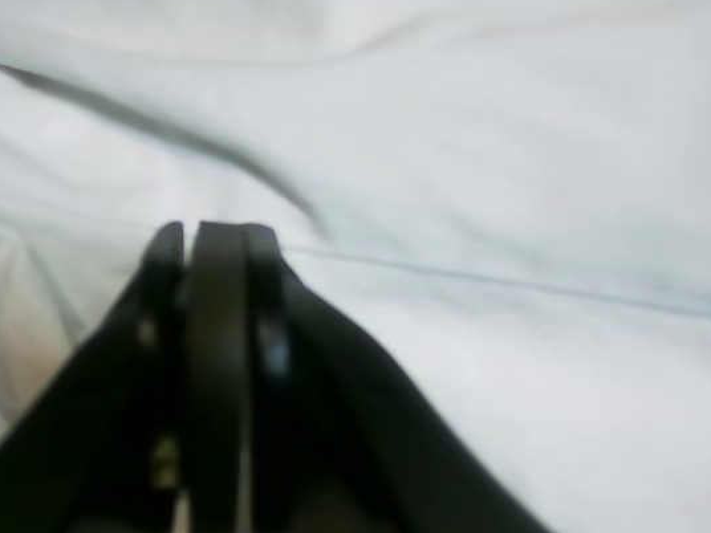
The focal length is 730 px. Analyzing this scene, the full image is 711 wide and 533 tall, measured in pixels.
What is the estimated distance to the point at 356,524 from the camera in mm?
75

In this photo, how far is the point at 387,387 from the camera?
84 mm

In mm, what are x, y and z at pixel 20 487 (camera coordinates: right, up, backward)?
(-31, -21, -63)

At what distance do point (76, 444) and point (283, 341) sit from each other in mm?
30

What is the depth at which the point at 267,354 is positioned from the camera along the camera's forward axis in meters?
0.090

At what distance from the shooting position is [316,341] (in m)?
0.090

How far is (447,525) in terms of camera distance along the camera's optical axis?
0.064 metres

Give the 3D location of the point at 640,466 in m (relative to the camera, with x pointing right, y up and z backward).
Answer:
(0.051, -0.037, -0.140)

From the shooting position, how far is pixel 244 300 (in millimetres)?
94

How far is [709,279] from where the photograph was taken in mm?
143

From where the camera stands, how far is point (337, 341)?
0.301 ft

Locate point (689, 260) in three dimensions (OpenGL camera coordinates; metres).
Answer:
(0.059, 0.000, -0.144)

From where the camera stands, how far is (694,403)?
0.142 meters
